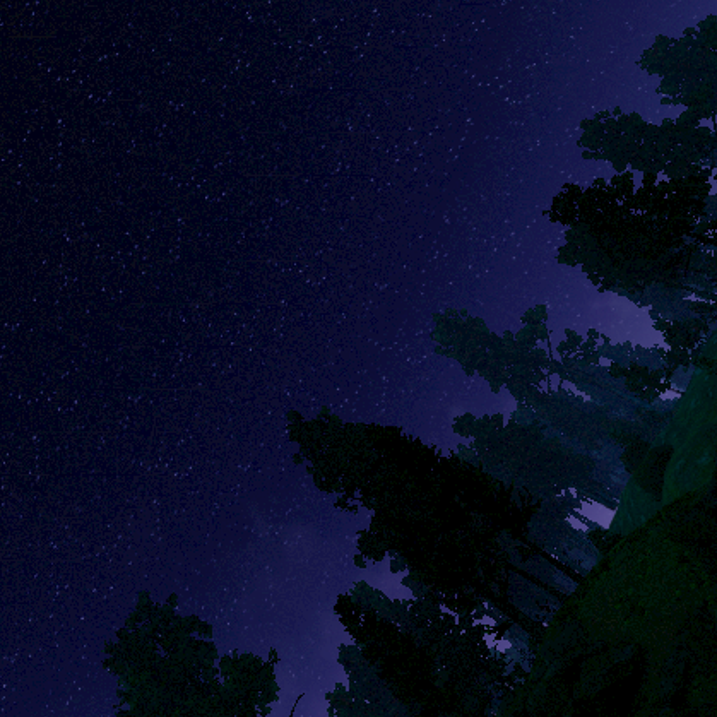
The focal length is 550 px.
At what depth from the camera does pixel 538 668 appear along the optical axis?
2870 cm

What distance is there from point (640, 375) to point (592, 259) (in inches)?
718

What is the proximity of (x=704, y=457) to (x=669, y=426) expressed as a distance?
16685 mm

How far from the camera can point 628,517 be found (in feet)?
267

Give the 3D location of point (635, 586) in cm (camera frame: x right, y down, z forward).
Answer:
(1189, 1003, 2513)

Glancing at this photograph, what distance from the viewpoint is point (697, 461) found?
6121 cm

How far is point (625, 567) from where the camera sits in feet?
86.8

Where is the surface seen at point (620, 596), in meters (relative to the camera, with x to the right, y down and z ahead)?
(11.44, 10.67, 25.50)

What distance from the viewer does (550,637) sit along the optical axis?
2781 centimetres

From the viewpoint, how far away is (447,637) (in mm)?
70339

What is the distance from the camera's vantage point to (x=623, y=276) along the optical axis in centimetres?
8354

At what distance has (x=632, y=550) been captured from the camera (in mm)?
27005

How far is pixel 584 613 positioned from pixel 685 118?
84.2m

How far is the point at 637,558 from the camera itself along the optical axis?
26177mm

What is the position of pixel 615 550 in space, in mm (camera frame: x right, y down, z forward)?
(12790, 9832, 29170)

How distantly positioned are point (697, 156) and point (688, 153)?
1.27 m
